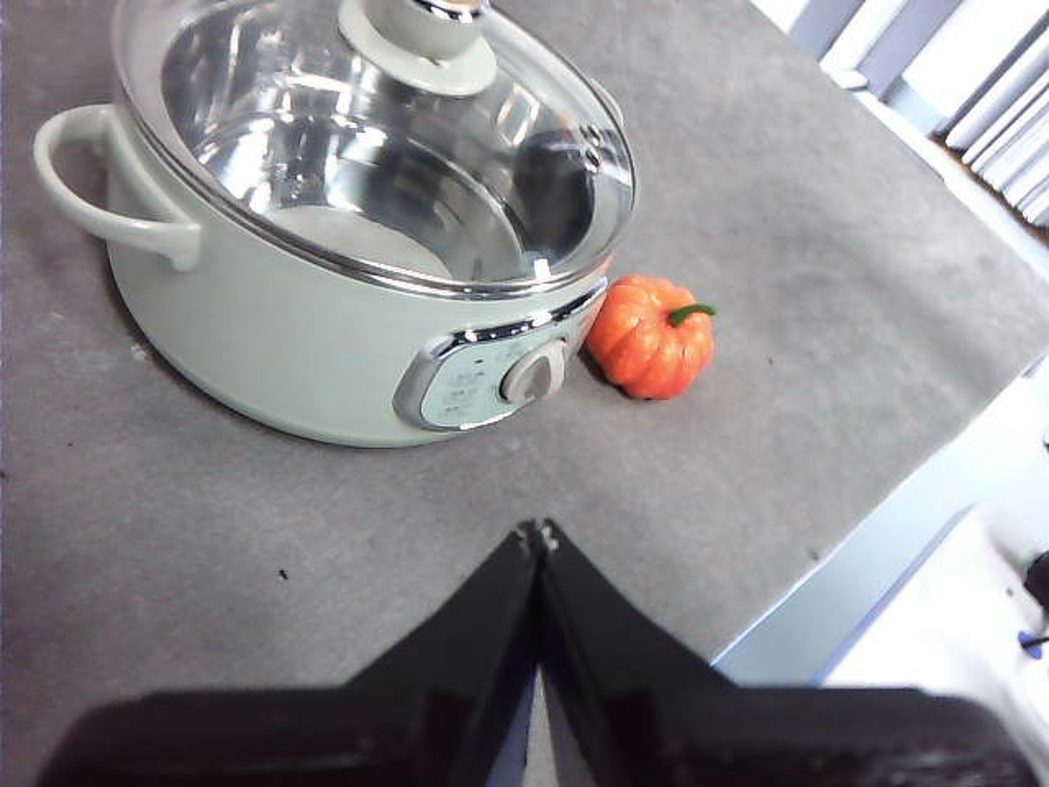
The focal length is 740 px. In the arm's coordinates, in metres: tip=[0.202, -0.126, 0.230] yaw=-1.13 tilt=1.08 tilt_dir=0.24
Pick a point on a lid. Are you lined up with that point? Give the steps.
Lid: at (366, 151)
Where the gripper would land, going straight down: below the image
Offset right in the image ≈ -0.049 m
Offset up in the image ≈ 0.329 m
Image right, in the arm's axes = (cos(yaw), sin(yaw)) = (cos(-1.13), sin(-1.13)) = (0.427, -0.904)
Image up, in the arm's axes = (-sin(yaw), cos(yaw)) = (0.904, 0.427)
Move = offset right · image right + offset up · image up = -0.049 · (0.427, -0.904) + 0.329 · (0.904, 0.427) = (0.276, 0.185) m
Goal = tip + move = (0.202, -0.126) + (0.276, 0.185) = (0.478, 0.059) m
Length of the move = √(0.276² + 0.185²) = 0.332 m
Lined up (within 0.02 m)? 0.332 ≥ 0.02, so no
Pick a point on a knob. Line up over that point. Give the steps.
Knob: at (533, 377)
Where the gripper would land, going straight down: below the image
Offset right in the image ≈ 0.048 m
Offset up in the image ≈ 0.161 m
Image right, in the arm's axes = (cos(yaw), sin(yaw)) = (cos(-1.13), sin(-1.13)) = (0.427, -0.904)
Image up, in the arm's axes = (-sin(yaw), cos(yaw)) = (0.904, 0.427)
Move = offset right · image right + offset up · image up = 0.048 · (0.427, -0.904) + 0.161 · (0.904, 0.427) = (0.166, 0.025) m
Goal = tip + move = (0.202, -0.126) + (0.166, 0.025) = (0.368, -0.101) m
Length of the move = √(0.166² + 0.025²) = 0.168 m
Lined up already (within 0.02 m)? 0.168 ≥ 0.02, so no
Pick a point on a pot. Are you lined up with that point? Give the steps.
Pot: at (381, 189)
Where the gripper would land, going straight down: below the image
Offset right in the image ≈ -0.036 m
Offset up in the image ≈ 0.329 m
Image right, in the arm's axes = (cos(yaw), sin(yaw)) = (cos(-1.13), sin(-1.13)) = (0.427, -0.904)
Image up, in the arm's axes = (-sin(yaw), cos(yaw)) = (0.904, 0.427)
Move = offset right · image right + offset up · image up = -0.036 · (0.427, -0.904) + 0.329 · (0.904, 0.427) = (0.282, 0.173) m
Goal = tip + move = (0.202, -0.126) + (0.282, 0.173) = (0.484, 0.047) m
Length of the move = √(0.282² + 0.173²) = 0.331 m
Lined up (within 0.02 m)? 0.331 ≥ 0.02, so no
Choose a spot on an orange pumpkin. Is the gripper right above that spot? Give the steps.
Orange pumpkin: at (649, 340)
Where the gripper would land, going straight down: below the image
Offset right in the image ≈ 0.140 m
Offset up in the image ≈ 0.255 m
Image right, in the arm's axes = (cos(yaw), sin(yaw)) = (cos(-1.13), sin(-1.13)) = (0.427, -0.904)
Image up, in the arm's axes = (-sin(yaw), cos(yaw)) = (0.904, 0.427)
Move = offset right · image right + offset up · image up = 0.140 · (0.427, -0.904) + 0.255 · (0.904, 0.427) = (0.290, -0.018) m
Goal = tip + move = (0.202, -0.126) + (0.290, -0.018) = (0.492, -0.144) m
Length of the move = √(0.290² + (-0.018)²) = 0.291 m
Lined up (within 0.02 m)? 0.291 ≥ 0.02, so no
